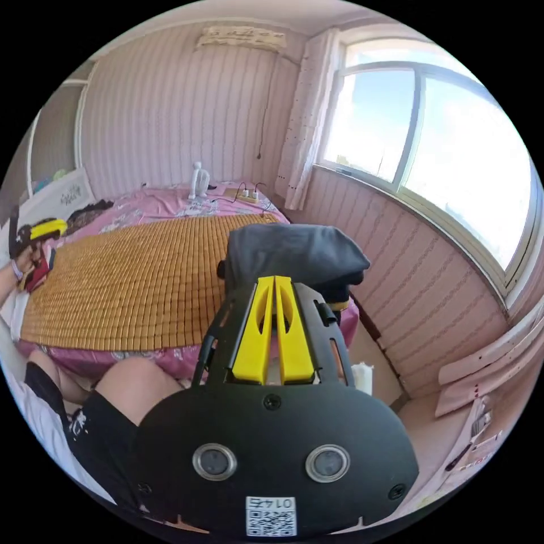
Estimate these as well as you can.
The distance from the camera to the point at column 195, row 195 is 1.31 meters.
The point at column 207, row 192 sits 1.42 meters from the camera.
Comparing how far the point at column 283, row 396 and the point at column 180, row 368 are from the camera, the nearer is the point at column 283, row 396.
Of the point at column 333, row 144 and the point at column 216, row 145, the more remote from the camera is the point at column 216, row 145.
The estimated depth of the point at column 289, row 149 from the camera is 1.63 meters.
Measured point to point, the point at column 207, row 192 and the point at column 283, row 396 are 1.78 meters apart.
